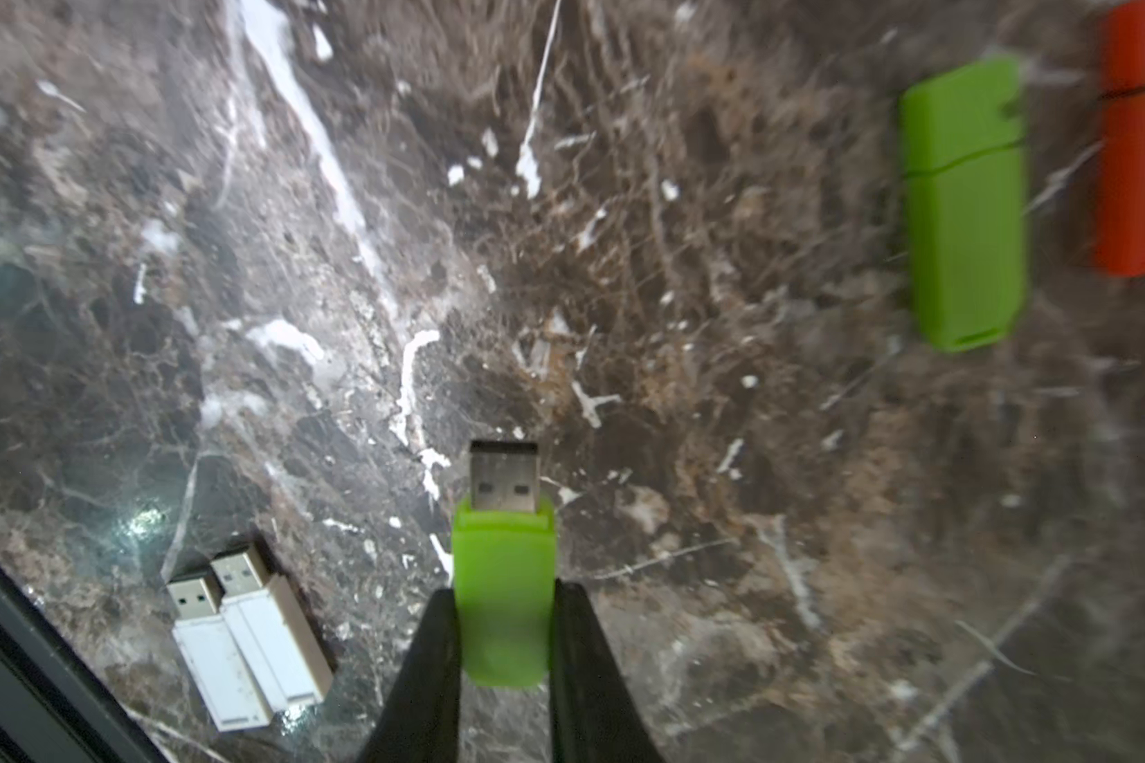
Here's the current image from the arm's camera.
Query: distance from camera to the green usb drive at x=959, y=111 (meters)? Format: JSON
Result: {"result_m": 0.098}
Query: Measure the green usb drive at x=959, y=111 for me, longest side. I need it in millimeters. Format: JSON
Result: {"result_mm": 59}
